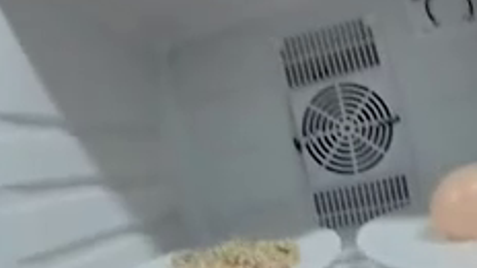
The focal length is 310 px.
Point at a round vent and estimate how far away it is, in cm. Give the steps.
Pixel: (346, 120)
Edges: (315, 96), (379, 160)
Apparent size = sqrt((379 - 315)^2 + (160 - 96)^2) = 91 px
True size: about 8.3 cm
Distance from the camera = focal length * true size / apparent size = 310 * 8.3 / 91 = 28.3 cm
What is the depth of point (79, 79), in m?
0.202
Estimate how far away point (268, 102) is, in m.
0.296
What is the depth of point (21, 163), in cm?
15.1
